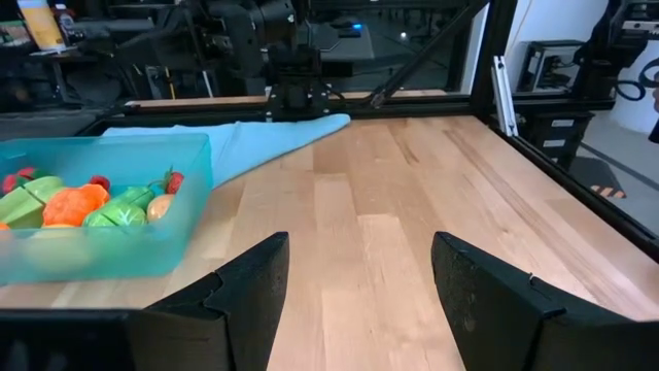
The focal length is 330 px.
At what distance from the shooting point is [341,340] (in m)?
0.253

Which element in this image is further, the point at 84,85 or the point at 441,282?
the point at 84,85

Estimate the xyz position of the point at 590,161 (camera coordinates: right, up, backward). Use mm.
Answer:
(1680, 179, -2148)

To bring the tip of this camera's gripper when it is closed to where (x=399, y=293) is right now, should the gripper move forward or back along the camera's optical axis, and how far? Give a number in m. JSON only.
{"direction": "forward", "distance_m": 0.180}

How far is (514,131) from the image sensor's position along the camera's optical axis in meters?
0.568

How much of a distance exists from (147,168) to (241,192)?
0.131m

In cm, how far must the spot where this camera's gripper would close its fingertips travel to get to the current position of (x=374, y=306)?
18.9

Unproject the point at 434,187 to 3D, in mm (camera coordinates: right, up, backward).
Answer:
(133, 2, -435)

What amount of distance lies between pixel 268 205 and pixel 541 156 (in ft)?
1.364

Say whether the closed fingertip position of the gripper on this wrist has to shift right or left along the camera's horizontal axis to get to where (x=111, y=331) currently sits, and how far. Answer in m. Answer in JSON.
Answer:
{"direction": "left", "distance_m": 0.033}

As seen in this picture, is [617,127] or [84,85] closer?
[84,85]

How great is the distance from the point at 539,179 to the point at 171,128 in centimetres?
60.2

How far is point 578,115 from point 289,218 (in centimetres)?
62.8

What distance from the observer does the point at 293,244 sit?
345 millimetres

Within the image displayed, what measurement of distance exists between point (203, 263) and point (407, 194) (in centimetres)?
25.0

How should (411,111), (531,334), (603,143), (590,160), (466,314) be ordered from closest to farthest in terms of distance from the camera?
(531,334) < (466,314) < (411,111) < (590,160) < (603,143)

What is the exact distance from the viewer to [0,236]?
26.7 cm

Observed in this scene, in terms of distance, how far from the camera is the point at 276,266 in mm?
88

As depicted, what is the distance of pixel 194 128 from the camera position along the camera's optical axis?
0.604 m

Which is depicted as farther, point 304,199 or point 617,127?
point 617,127

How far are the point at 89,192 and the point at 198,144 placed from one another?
0.131 metres

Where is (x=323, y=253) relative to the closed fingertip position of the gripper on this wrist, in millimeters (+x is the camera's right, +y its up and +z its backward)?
(-19, -45, -224)

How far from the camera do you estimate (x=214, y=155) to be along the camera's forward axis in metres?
0.512

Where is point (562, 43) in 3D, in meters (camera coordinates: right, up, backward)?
(2.038, 1.283, -2.919)

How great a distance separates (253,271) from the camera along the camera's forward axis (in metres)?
0.075

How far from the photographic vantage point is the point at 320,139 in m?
0.562

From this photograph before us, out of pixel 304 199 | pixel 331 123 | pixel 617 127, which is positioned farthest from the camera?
pixel 617 127
